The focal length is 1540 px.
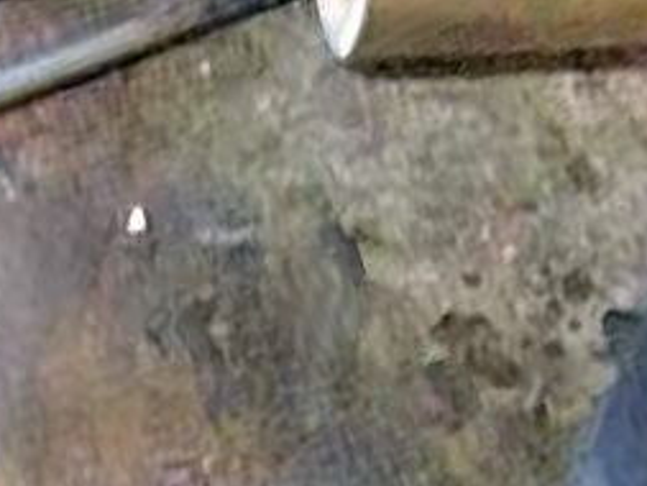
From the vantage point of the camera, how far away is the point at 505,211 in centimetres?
54.9

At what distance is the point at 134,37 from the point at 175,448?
0.186 metres

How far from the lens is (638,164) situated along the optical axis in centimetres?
58.2

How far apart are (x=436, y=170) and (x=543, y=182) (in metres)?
0.039

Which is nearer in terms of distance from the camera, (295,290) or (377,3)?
(295,290)

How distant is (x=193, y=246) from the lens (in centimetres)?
52.0

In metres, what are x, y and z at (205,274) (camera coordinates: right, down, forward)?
(-0.039, 0.011, 0.513)

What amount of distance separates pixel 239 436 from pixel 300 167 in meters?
0.121

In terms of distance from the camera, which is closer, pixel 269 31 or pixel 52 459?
pixel 52 459

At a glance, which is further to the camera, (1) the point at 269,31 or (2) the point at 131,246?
(1) the point at 269,31

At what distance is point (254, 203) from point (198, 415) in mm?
94

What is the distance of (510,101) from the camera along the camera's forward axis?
591 millimetres

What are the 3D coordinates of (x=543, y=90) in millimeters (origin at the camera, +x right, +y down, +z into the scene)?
(84, -59, 598)

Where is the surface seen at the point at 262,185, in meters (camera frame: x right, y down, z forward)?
(-0.022, -0.020, 0.545)

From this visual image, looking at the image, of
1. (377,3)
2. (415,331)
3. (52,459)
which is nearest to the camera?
(52,459)

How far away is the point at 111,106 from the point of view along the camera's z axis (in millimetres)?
559

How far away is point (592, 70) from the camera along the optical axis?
60.9cm

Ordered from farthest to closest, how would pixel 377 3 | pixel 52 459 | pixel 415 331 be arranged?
1. pixel 377 3
2. pixel 415 331
3. pixel 52 459

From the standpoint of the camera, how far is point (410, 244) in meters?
0.532

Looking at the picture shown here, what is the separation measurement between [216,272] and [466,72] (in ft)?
0.462

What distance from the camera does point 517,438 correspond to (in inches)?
18.91

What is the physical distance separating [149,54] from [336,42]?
0.239 feet

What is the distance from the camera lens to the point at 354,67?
583 mm
